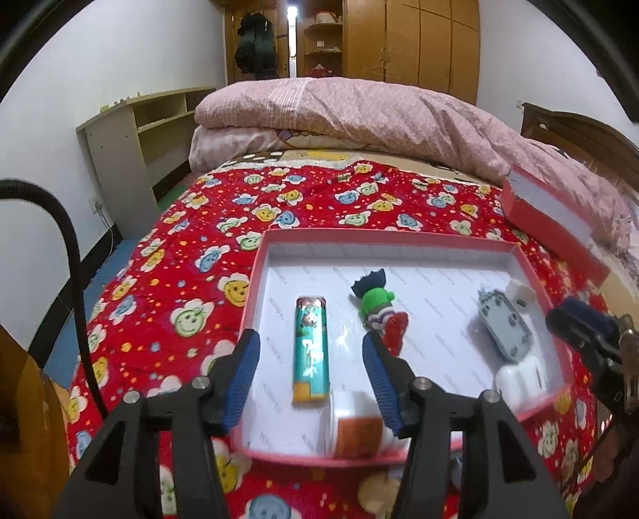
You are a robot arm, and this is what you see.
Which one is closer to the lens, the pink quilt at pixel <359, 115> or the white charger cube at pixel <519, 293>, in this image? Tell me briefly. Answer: The white charger cube, I think.
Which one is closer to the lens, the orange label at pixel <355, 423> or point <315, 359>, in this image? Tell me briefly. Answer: The orange label at pixel <355, 423>, I think.
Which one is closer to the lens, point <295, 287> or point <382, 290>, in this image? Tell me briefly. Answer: Point <382, 290>, I think.
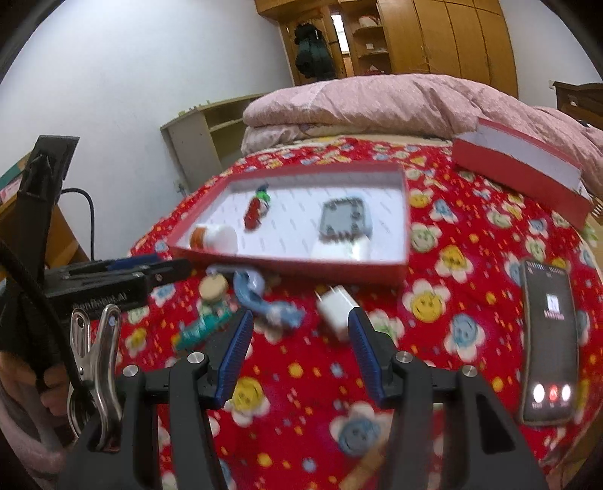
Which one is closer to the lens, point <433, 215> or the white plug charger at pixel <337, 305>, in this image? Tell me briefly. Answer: The white plug charger at pixel <337, 305>, I think.
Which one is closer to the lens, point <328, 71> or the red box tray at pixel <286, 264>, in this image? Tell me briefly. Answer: The red box tray at pixel <286, 264>, I think.
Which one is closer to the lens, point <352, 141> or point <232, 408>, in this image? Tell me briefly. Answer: Point <232, 408>, I think.
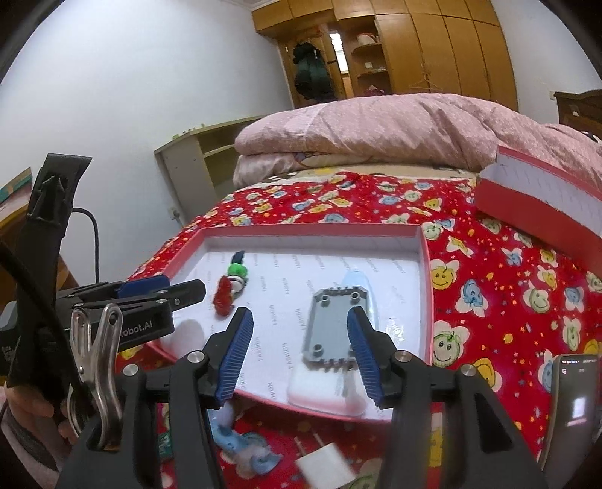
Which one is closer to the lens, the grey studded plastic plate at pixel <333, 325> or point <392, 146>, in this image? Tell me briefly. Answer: The grey studded plastic plate at pixel <333, 325>, I think.
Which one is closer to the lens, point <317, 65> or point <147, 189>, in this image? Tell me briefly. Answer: Point <147, 189>, I think.
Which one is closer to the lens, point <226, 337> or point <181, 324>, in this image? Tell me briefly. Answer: Point <226, 337>, I think.
